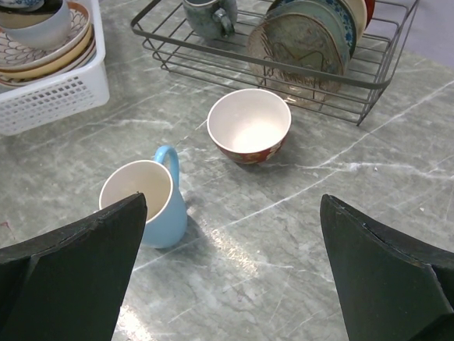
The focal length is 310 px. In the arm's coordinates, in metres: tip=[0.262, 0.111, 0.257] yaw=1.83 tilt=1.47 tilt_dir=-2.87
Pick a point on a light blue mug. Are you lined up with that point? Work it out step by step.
Light blue mug: at (148, 177)
Where the gripper would land if lowered vertically: (262, 299)
Error right in the image ≈ -0.128 m
Error up in the image ≈ 0.123 m
Image right, in the arm's axes = (cos(yaw), sin(yaw)) = (cos(1.83), sin(1.83)) = (-0.256, 0.967)
Image up, in the arm's axes = (-sin(yaw), cos(yaw)) = (-0.967, -0.256)
Move = error right · image right + error up · image up = -0.128 · (-0.256, 0.967) + 0.123 · (-0.967, -0.256) = (-0.086, -0.155) m
Target = tip + move = (0.262, 0.111) + (-0.086, -0.155) = (0.176, -0.044) m
Distance to move = √((-0.086)² + (-0.155)²) = 0.177 m
Lined up (within 0.02 m)? 0.177 ≥ 0.02, so no
